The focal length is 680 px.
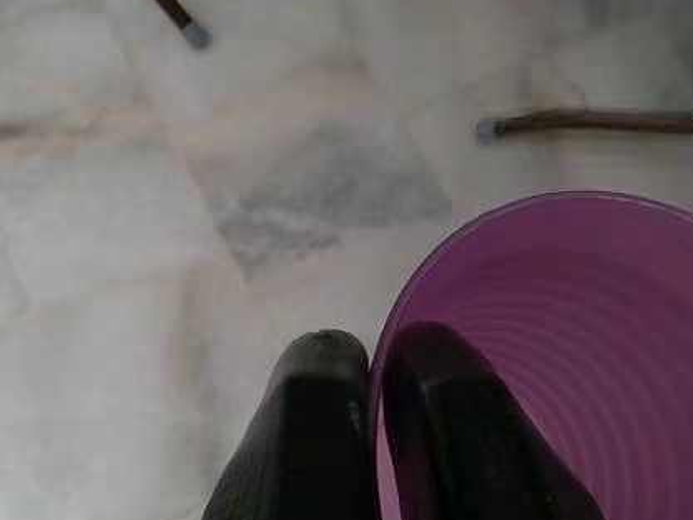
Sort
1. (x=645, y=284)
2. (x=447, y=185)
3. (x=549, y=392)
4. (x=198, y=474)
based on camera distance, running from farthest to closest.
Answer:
(x=447, y=185)
(x=198, y=474)
(x=549, y=392)
(x=645, y=284)

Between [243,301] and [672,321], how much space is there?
2.154 feet

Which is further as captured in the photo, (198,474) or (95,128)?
(95,128)

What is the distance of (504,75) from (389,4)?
17.7 centimetres

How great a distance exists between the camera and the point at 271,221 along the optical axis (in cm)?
79.0

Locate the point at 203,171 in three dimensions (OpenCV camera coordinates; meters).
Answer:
(-0.173, -0.106, 0.816)

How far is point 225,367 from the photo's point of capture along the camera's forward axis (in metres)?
0.718

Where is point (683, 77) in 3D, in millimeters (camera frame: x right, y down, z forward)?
(415, -224, 859)

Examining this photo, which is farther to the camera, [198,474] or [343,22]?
[343,22]

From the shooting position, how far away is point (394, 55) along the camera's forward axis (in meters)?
0.872

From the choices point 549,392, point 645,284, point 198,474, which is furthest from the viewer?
point 198,474

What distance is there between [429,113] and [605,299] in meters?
0.746

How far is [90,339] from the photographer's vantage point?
28.92 inches

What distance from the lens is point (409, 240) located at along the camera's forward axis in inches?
30.87

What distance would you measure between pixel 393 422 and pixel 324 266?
682mm

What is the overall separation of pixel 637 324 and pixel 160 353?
26.09 inches

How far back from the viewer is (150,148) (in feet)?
2.716

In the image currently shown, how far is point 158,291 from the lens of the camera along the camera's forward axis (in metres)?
0.757

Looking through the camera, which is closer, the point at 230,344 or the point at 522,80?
the point at 230,344

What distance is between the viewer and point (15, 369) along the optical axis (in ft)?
2.367

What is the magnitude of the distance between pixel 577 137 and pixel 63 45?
0.659 meters

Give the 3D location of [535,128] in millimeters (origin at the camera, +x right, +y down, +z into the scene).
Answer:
(210, -146, 771)

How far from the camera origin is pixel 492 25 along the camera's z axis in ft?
2.903
